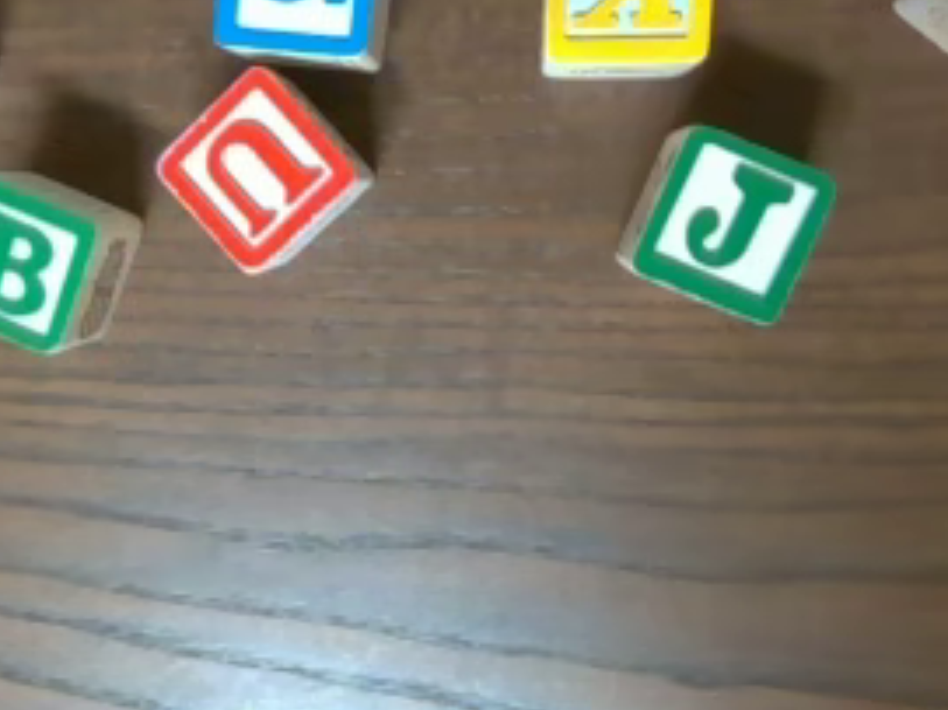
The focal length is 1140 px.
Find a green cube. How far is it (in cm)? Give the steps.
Pixel: (736, 204)
Endpoints: (648, 188), (808, 258)
Size in the image = √((808 - 648)² + (258 - 188)²) = 175 px
Physical size ≈ 3.3 cm
Distance from the camera = focal length · physical size / size in the image = 1140 · 3.3 / 175 = 21.5 cm
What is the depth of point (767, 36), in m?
0.234
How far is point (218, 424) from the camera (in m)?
0.267
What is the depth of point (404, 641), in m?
0.271
